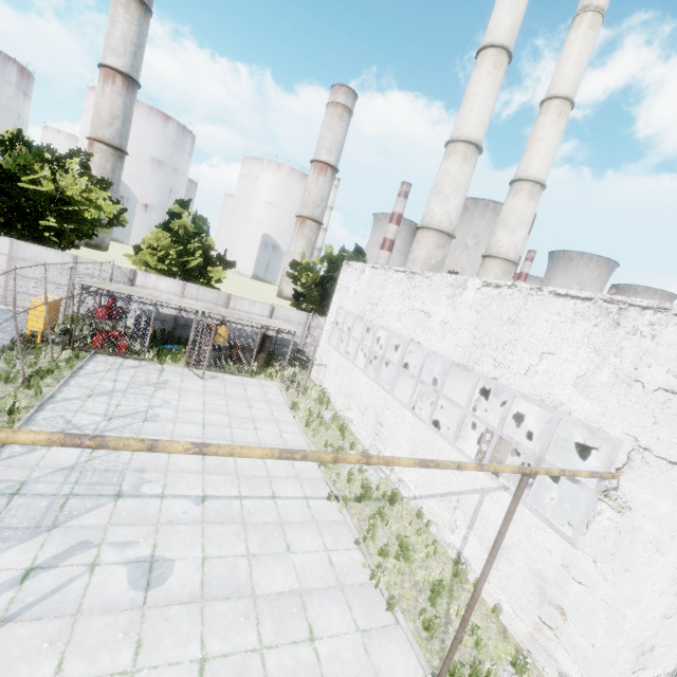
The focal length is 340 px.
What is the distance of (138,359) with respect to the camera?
56.2 ft

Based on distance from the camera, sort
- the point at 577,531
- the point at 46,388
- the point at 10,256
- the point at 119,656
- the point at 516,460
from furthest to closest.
1. the point at 10,256
2. the point at 46,388
3. the point at 516,460
4. the point at 577,531
5. the point at 119,656

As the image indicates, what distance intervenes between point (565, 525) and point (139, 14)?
78570 mm

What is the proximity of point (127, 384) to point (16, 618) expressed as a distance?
387 inches

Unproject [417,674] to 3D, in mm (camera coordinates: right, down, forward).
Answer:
(1472, 6275, 6324)

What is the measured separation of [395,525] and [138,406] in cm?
1005

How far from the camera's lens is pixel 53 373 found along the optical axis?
13.2m

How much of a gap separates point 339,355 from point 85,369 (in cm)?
1192

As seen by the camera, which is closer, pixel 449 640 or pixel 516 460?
pixel 449 640

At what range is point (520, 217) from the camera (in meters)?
26.7

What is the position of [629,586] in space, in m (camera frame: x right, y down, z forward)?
(5.31, 4.52, 6.17)

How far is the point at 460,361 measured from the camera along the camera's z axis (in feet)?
36.0

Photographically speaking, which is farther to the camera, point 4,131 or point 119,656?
point 4,131

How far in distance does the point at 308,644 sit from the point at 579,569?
18.4ft

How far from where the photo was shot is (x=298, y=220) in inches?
2689

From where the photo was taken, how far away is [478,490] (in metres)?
9.41

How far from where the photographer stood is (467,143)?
23484mm

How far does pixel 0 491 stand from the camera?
7.55 metres

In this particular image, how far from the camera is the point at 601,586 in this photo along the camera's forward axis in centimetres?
654

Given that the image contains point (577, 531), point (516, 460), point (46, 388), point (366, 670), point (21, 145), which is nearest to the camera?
point (366, 670)

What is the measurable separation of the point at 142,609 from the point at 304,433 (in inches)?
334

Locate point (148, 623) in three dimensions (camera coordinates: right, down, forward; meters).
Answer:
(-3.31, 4.96, 5.89)

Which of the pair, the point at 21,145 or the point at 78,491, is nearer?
the point at 78,491
